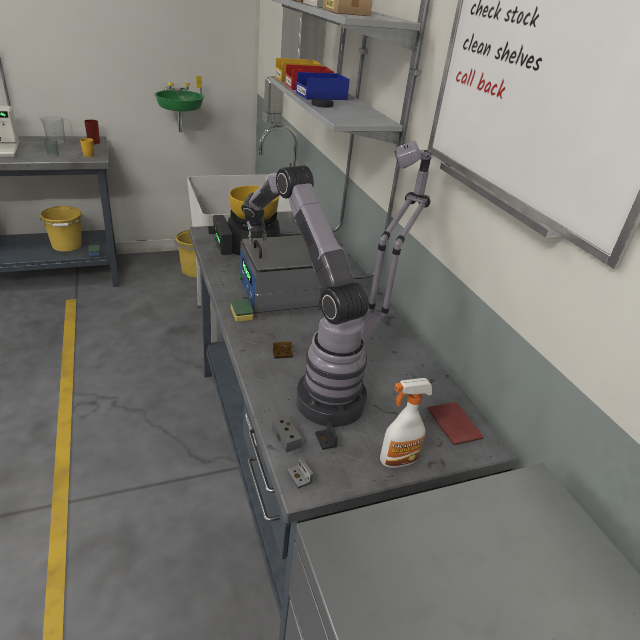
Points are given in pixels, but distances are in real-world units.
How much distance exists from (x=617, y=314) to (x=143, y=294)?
3003mm

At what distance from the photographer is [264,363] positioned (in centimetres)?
167.6

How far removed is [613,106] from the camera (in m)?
1.07

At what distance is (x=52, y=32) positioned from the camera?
308.9 centimetres

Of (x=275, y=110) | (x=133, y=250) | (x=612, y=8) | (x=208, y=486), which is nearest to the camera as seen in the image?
(x=612, y=8)

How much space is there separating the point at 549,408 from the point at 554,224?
1.510ft

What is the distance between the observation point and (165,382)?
9.284 ft

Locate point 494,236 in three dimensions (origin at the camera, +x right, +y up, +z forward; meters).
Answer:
(0.483, 0.231, 1.473)

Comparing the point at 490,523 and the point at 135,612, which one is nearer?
the point at 490,523

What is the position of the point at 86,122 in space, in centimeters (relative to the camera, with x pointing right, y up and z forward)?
(-142.5, 120.5, 324.4)

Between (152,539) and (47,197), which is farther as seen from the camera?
(47,197)

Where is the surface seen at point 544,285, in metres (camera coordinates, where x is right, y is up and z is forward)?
(0.555, 0.085, 1.315)

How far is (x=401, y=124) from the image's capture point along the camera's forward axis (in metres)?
1.85

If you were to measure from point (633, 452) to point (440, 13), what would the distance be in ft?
4.34

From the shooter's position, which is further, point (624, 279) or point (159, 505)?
point (159, 505)

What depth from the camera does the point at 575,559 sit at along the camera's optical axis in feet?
3.49

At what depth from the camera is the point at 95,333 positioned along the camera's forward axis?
3125 mm

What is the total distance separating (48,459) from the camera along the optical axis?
7.684ft

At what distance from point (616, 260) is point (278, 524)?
1.07 metres

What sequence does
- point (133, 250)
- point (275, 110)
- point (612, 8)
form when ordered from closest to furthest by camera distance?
point (612, 8)
point (275, 110)
point (133, 250)

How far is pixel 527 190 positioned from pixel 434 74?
58.0 cm

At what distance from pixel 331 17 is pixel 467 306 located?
971 millimetres

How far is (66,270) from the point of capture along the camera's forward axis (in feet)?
12.09
